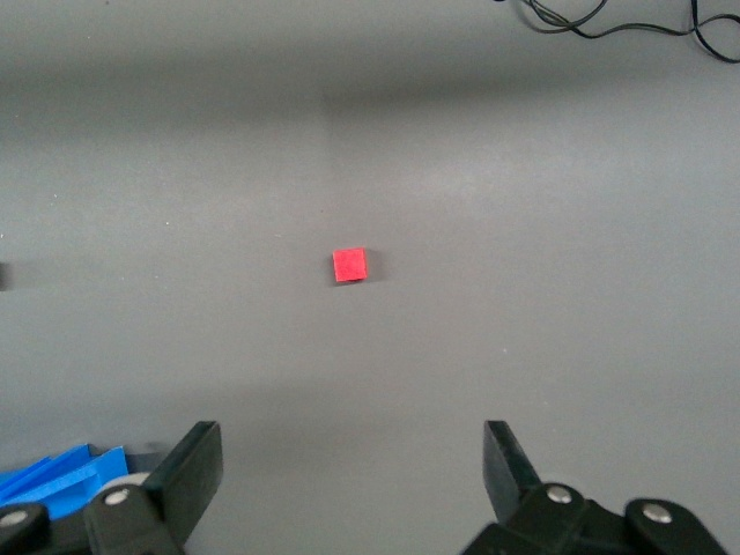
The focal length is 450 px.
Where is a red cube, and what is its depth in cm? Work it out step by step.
Location: (350, 266)
Edges: (334, 266), (366, 263)
Apparent span = sqrt((366 - 334)**2 + (266 - 263)**2) = 32 px
Real span ~ 3.8 cm
Depth = focal length * real span / apparent span = 450 * 3.8 / 32 = 53.4 cm
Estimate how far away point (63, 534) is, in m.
0.100
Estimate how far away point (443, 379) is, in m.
0.568
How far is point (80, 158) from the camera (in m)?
0.560
